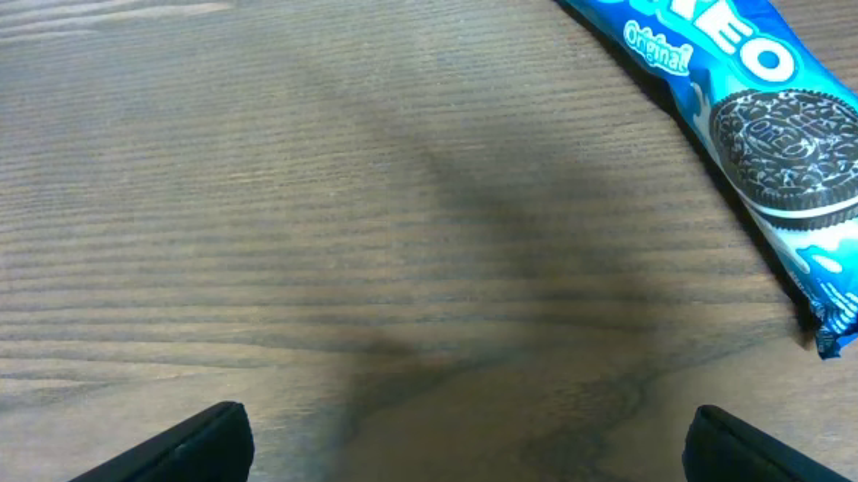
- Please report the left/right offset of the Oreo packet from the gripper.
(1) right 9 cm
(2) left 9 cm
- (1) right 9 cm
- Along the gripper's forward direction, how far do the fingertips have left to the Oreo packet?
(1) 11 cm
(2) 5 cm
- (2) 5 cm
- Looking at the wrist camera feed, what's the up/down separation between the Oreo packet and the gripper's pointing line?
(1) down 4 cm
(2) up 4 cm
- (2) up 4 cm
